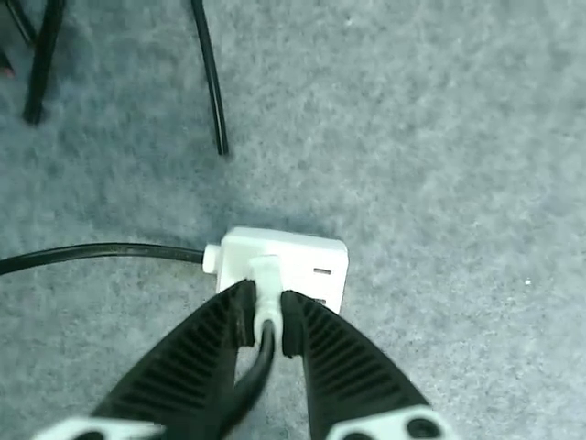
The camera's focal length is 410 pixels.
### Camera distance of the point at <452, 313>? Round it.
17cm

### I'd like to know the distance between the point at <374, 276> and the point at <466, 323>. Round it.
4cm

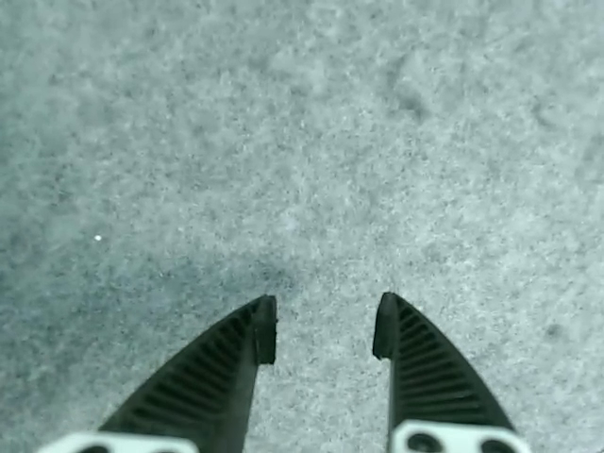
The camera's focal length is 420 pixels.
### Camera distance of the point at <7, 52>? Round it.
13cm

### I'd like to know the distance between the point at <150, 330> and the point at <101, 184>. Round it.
5cm

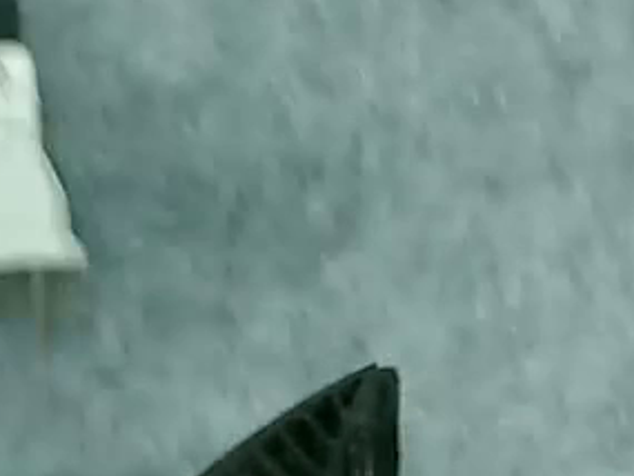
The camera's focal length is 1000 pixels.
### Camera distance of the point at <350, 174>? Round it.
19cm

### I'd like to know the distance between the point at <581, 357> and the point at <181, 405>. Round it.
7cm

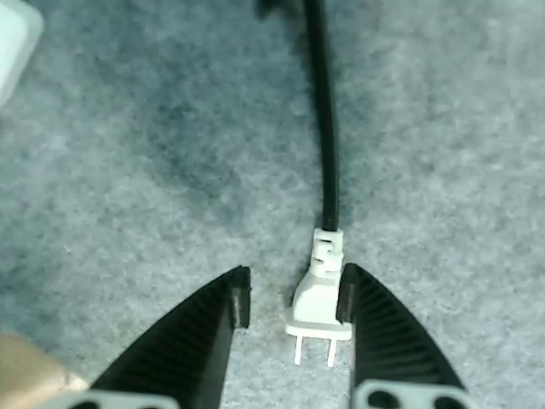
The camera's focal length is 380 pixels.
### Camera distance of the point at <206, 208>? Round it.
13cm

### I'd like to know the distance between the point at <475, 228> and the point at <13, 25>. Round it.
15cm

